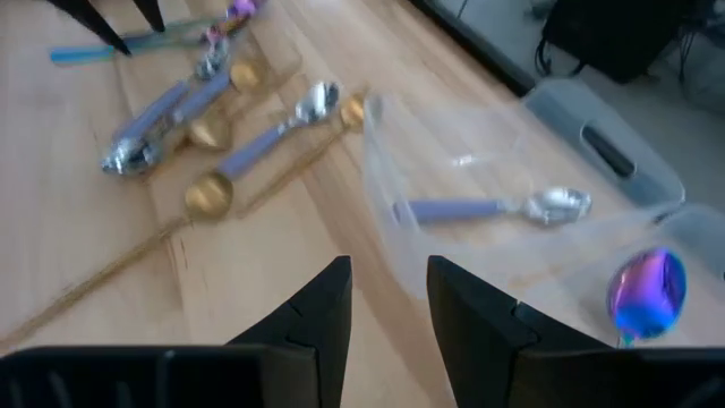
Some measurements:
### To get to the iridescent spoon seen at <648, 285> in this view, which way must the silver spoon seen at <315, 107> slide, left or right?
Right

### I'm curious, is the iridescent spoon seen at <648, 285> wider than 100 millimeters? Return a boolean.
False

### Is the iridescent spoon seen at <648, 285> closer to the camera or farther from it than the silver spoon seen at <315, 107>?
Closer

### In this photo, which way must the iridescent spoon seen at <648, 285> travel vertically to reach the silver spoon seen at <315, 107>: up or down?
Up

